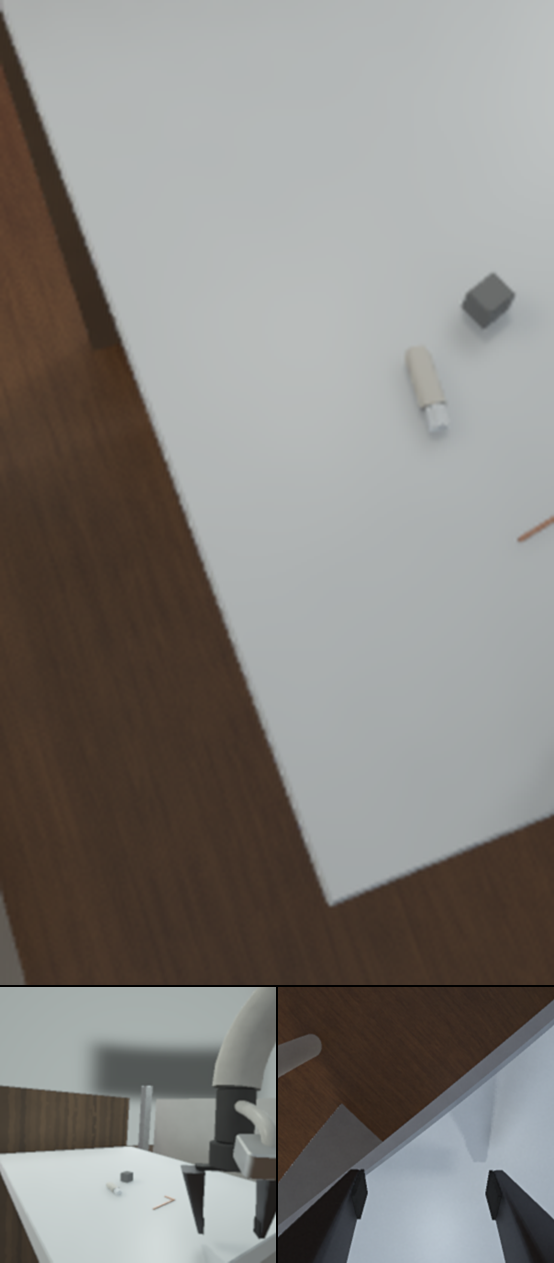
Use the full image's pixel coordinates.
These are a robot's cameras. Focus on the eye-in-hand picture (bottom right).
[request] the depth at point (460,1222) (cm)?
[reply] 17.8 centimetres.
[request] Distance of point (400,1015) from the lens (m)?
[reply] 0.825 metres.
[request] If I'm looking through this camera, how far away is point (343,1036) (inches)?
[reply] Its depth is about 34.5 inches.
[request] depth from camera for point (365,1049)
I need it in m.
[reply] Approximately 0.894 metres.
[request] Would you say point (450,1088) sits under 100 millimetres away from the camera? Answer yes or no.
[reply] no
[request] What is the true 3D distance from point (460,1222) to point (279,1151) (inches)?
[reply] ~47.9 inches
